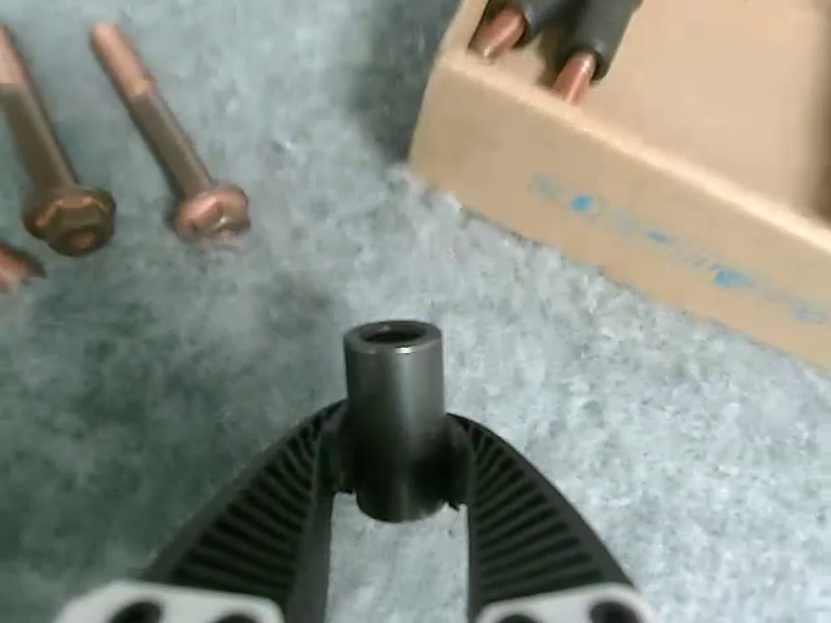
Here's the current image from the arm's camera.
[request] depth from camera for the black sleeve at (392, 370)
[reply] 10.8 centimetres.
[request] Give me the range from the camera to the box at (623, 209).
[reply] 14.6 centimetres.
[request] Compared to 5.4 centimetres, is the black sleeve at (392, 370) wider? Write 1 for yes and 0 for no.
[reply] 0
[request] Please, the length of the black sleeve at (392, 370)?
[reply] 4.0 centimetres.
